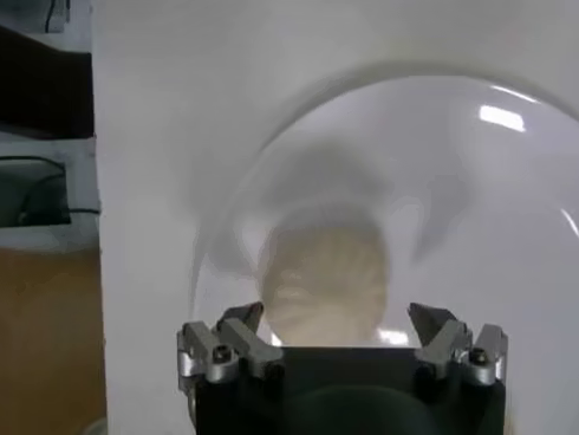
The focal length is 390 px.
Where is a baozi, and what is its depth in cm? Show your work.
Pixel: (326, 283)
Endpoints: (261, 286), (385, 286)
Span in the image = 385 - 261 = 124 px
True span ≈ 8.2 cm
Distance = focal length * true span / span in the image = 390 * 8.2 / 124 = 25.8 cm
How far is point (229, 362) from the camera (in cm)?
14.3
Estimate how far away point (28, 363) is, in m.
0.909
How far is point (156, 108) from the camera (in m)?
0.263
